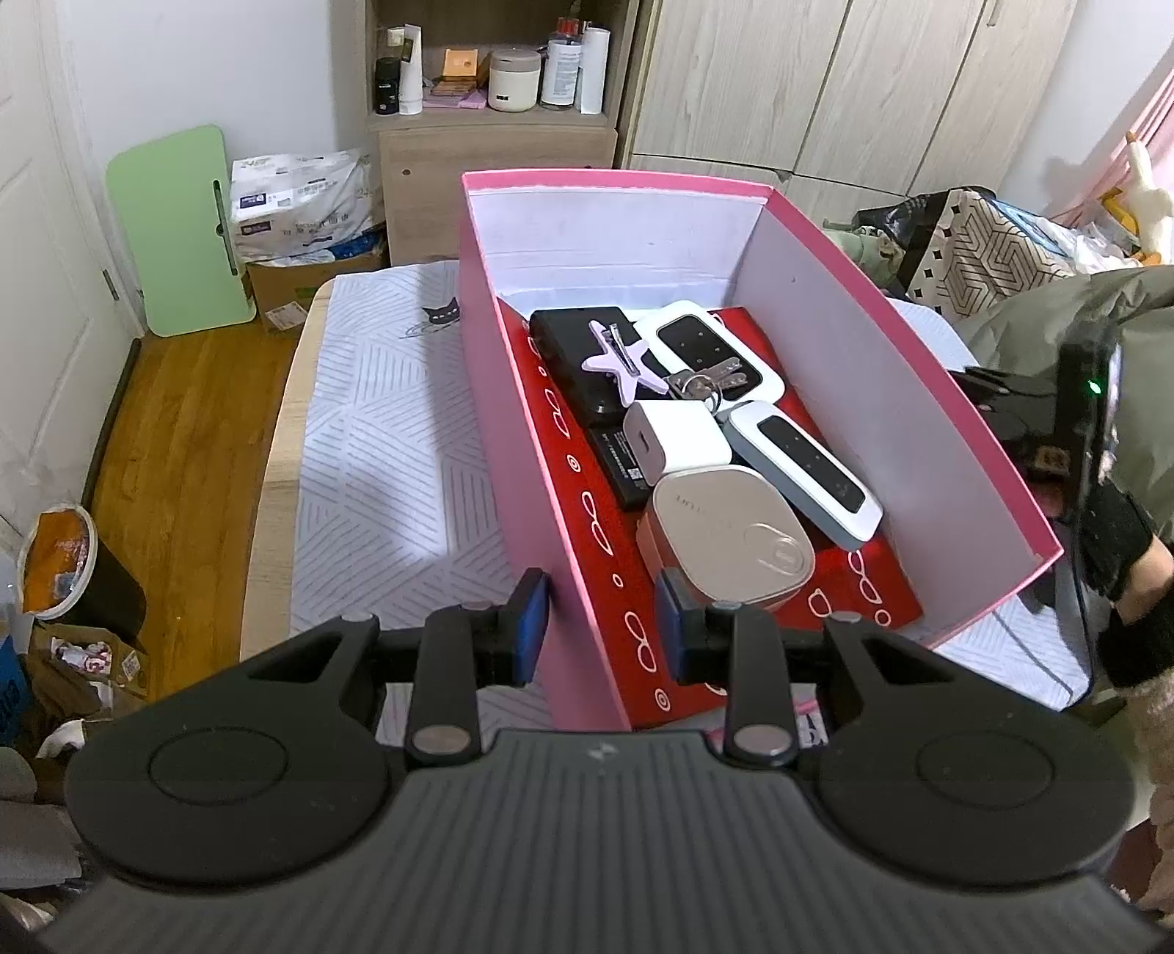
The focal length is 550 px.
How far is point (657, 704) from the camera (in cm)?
19.5
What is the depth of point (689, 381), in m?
0.307
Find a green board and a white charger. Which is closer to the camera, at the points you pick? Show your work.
Green board: pixel (165, 183), depth ≈ 91.8 cm
White charger: pixel (670, 435), depth ≈ 26.7 cm
Depths: 26.7 < 91.8
Closer to the camera: white charger
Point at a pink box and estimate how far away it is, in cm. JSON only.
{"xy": [544, 236], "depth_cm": 31.1}
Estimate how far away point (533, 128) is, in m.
0.888
